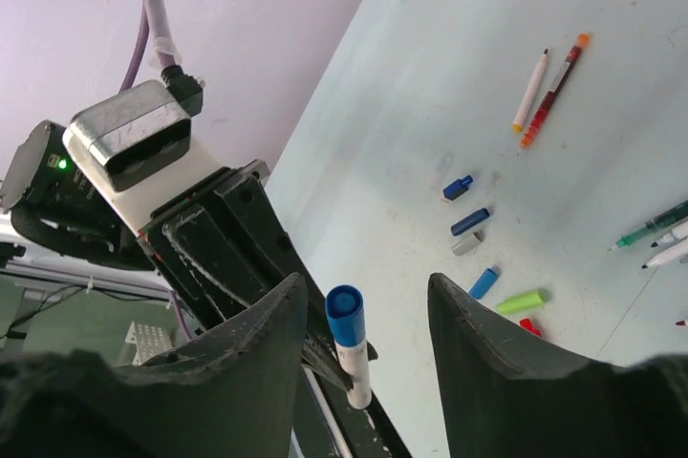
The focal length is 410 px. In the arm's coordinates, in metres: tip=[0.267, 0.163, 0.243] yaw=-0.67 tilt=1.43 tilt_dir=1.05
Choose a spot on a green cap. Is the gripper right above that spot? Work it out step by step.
Green cap: at (529, 300)
Where the gripper would land: (618, 355)
Gap right in the picture ≈ -0.052 m
Gap up in the picture ≈ 0.051 m
Picture right, in the arm's axes = (cos(yaw), sin(yaw)) = (cos(-0.67), sin(-0.67)) = (0.784, -0.621)
Picture up, in the arm's axes = (-sin(yaw), cos(yaw)) = (0.621, 0.784)
Move = gap right × picture right + gap up × picture up = -0.052 × (0.784, -0.621) + 0.051 × (0.621, 0.784) = (-0.009, 0.072) m
Goal = tip + move = (0.267, 0.163) + (-0.009, 0.072) = (0.258, 0.235) m
Distance to move = √((-0.009)² + 0.072²) = 0.073 m
Lined up (within 0.02 m)? 0.073 ≥ 0.02, so no
